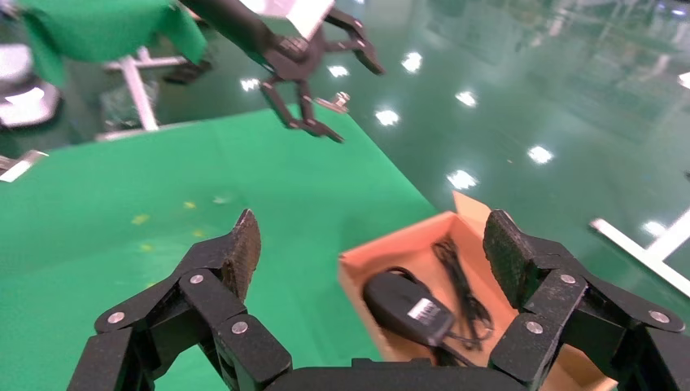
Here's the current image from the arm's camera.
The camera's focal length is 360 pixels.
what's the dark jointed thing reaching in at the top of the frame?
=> It's another robotic gripper, with dark jointed fingers.
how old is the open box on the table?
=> The photo can't show how old the box is.
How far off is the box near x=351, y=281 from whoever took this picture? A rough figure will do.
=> Roughly 40 cm
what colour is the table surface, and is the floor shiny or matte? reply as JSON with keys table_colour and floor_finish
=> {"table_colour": "green", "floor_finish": "shiny"}
